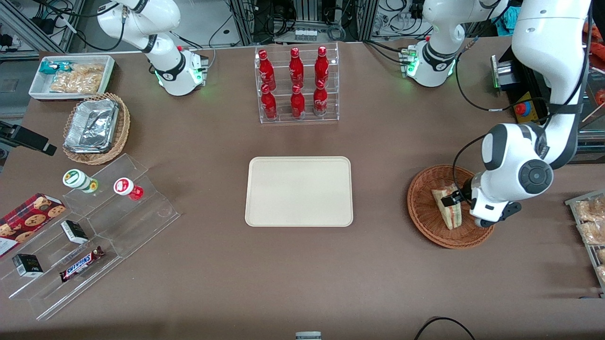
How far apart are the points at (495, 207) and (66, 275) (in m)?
1.27
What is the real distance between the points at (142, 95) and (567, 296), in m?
1.69
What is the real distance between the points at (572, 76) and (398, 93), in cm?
66.2
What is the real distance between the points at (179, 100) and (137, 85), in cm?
21.4
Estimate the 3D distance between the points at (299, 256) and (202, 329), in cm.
37.3
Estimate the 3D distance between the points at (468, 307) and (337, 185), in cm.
55.4
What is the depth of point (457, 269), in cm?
99.8
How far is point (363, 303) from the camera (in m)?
0.97
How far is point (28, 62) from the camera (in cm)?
245.6
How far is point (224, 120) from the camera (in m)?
1.25
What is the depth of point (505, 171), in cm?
66.2
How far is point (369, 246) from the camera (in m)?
1.04
